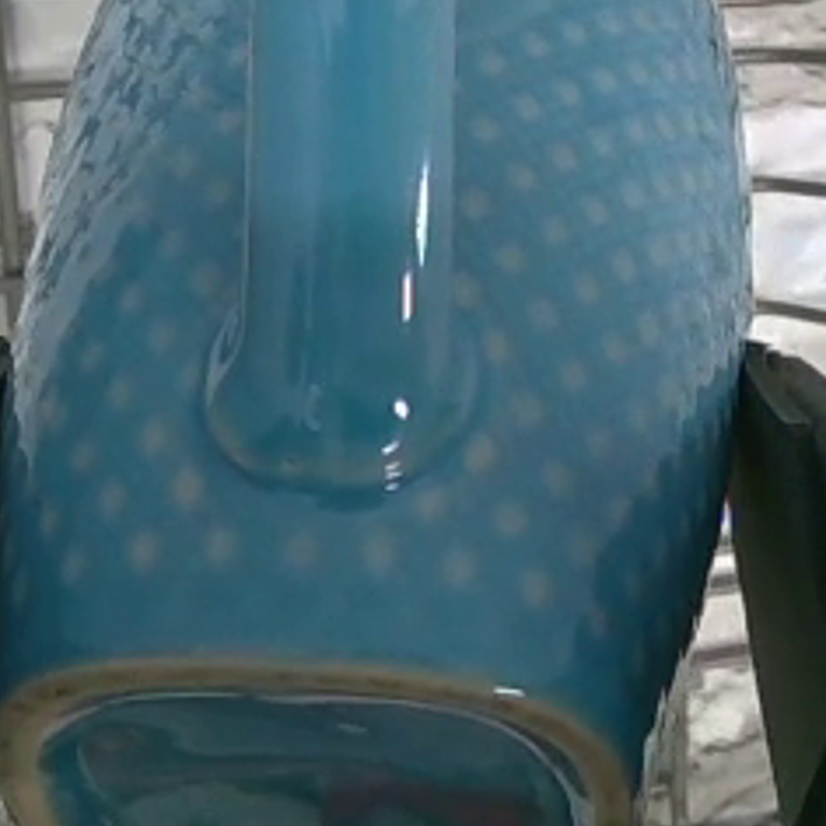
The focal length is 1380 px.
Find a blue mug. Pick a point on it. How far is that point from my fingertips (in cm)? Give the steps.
Where the fingertips would meet: pixel (386, 387), depth ≈ 14.9 cm
Blue mug: pixel (386, 320), depth ≈ 9.5 cm
Ahead = object depth - fingertip depth = 9.5 - 14.9 = -5.4 cm
Right of the fingertips ≈ 0.2 cm
Down from the fingertips ≈ -1.1 cm
Straight-line distance = √(ahead² + right² + down²) = √((-5.4)² + 0.2² + (-1.1)²) = 5.5 cm
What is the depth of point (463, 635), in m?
0.094
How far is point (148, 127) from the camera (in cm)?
11.4
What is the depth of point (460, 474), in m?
0.098
